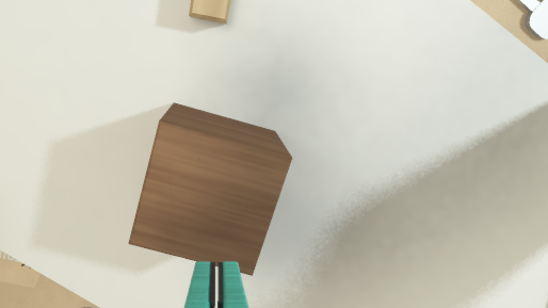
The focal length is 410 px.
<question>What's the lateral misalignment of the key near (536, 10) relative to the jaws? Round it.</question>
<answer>right 17 cm</answer>
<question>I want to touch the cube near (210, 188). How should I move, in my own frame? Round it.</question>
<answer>left 0 cm, up 0 cm, forward 7 cm</answer>
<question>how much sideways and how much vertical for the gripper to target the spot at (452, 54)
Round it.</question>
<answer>right 13 cm, up 6 cm</answer>
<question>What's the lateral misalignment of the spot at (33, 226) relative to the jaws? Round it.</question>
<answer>left 11 cm</answer>
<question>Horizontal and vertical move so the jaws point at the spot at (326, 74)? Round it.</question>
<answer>right 6 cm, up 5 cm</answer>
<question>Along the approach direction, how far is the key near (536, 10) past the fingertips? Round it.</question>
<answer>approx. 13 cm</answer>
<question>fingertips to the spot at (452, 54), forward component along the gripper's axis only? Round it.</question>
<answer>approx. 13 cm</answer>
